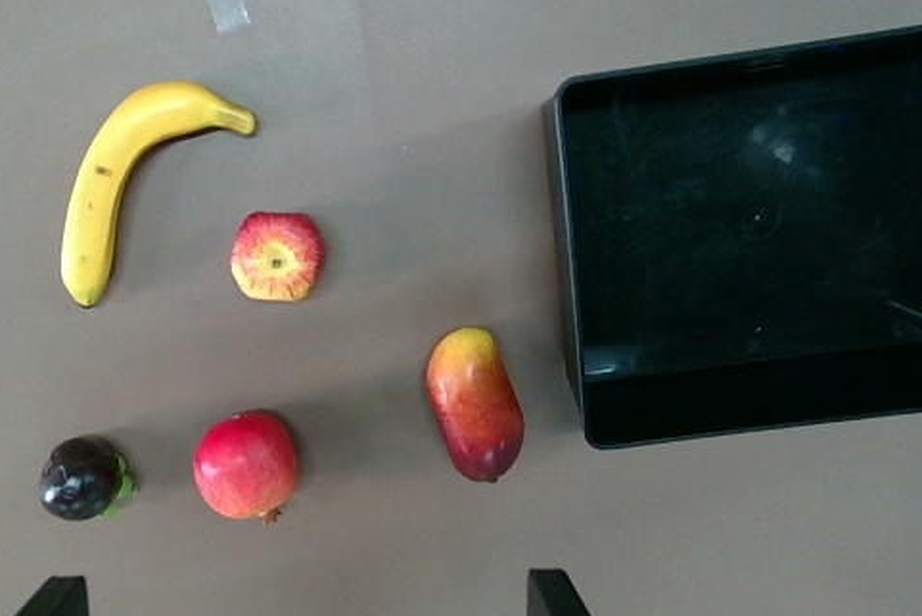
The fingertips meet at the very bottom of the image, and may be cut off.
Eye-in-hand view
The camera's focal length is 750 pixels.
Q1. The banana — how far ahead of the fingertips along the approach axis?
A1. 365 mm

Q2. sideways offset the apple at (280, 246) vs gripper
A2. Left 45 mm

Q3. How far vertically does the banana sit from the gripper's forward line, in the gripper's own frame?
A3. Up 166 mm

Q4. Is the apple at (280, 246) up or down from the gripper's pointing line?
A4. Up

